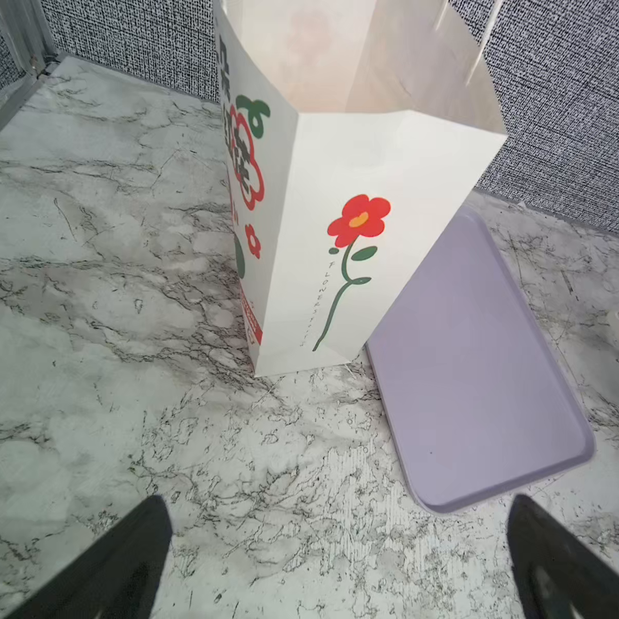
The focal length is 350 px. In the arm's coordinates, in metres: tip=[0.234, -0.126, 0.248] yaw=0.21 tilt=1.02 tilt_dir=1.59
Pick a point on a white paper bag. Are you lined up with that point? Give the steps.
White paper bag: pixel (363, 138)
Spot straight below the gripper: (247, 527)
Error right in the picture ≈ 0.011 m
Error up in the picture ≈ 0.140 m
Picture right, in the arm's axes = (cos(yaw), sin(yaw)) = (cos(0.21), sin(0.21)) = (0.978, 0.208)
Picture up, in the arm's axes = (-sin(yaw), cos(yaw)) = (-0.208, 0.978)
Move = error right * picture right + error up * picture up = 0.011 * (0.978, 0.208) + 0.140 * (-0.208, 0.978) = (-0.018, 0.139) m
Goal = tip + move = (0.234, -0.126) + (-0.018, 0.139) = (0.216, 0.013) m
Distance to move = sqrt((-0.018)^2 + 0.139^2) = 0.140 m
Lined up (within 0.02 m)? 0.140 >= 0.02, so no
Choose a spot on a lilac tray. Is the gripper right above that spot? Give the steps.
Lilac tray: pixel (487, 420)
Spot straight below the gripper: (247, 527)
Error right in the picture ≈ 0.264 m
Error up in the picture ≈ 0.101 m
Picture right, in the arm's axes = (cos(yaw), sin(yaw)) = (cos(0.21), sin(0.21)) = (0.978, 0.208)
Picture up, in the arm's axes = (-sin(yaw), cos(yaw)) = (-0.208, 0.978)
Move = error right * picture right + error up * picture up = 0.264 * (0.978, 0.208) + 0.101 * (-0.208, 0.978) = (0.237, 0.154) m
Goal = tip + move = (0.234, -0.126) + (0.237, 0.154) = (0.471, 0.028) m
Distance to move = sqrt(0.237^2 + 0.154^2) = 0.283 m
Lined up (within 0.02 m)? 0.283 >= 0.02, so no
